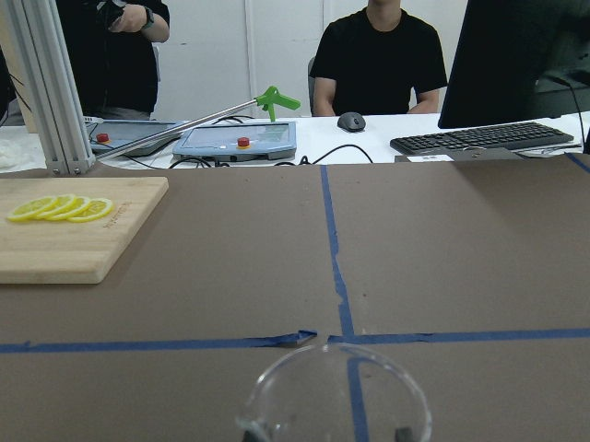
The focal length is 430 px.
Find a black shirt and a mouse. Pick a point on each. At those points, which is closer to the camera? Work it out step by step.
Black shirt: pixel (375, 66), depth ≈ 162.1 cm
Mouse: pixel (351, 122), depth ≈ 121.4 cm
Compare the depths: 121.4 < 162.1
Answer: mouse
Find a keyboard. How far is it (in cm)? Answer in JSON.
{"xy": [514, 135], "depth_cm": 106.0}
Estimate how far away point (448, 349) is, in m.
0.337
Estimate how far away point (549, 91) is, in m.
0.769
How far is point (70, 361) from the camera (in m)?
0.335
